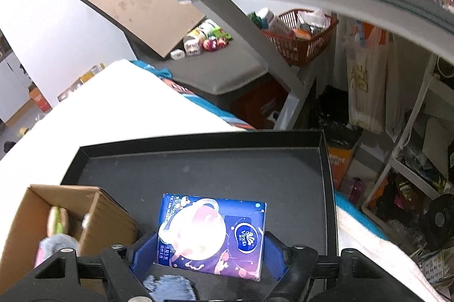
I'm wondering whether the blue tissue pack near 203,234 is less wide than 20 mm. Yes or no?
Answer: no
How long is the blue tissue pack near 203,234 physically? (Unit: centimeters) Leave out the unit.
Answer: 5.9
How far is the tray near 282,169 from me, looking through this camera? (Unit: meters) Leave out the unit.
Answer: 0.293
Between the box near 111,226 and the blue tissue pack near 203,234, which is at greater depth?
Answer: box
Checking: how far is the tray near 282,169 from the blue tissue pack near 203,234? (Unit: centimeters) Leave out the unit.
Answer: 20.0
